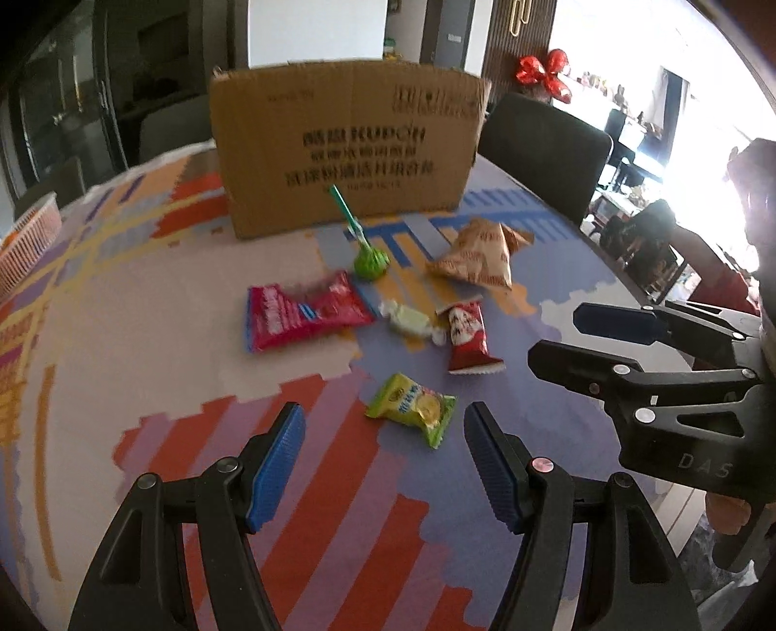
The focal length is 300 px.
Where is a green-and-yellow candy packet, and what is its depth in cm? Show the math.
Pixel: (412, 406)
Opposite edges: (378, 391), (449, 425)
Apparent span = sqrt((449 - 378)**2 + (425 - 391)**2) = 79 px
True span ~ 4.3 cm
Depth = focal length * true span / apparent span = 300 * 4.3 / 79 = 16.3 cm
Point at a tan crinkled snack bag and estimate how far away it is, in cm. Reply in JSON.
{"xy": [478, 257], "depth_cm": 20.9}
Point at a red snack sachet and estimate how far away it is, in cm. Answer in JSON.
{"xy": [467, 337], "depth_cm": 17.3}
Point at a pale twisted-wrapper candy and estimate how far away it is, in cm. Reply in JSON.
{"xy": [410, 322], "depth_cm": 18.8}
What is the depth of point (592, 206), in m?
1.556
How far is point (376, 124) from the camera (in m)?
0.194
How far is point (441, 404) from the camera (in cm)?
15.2
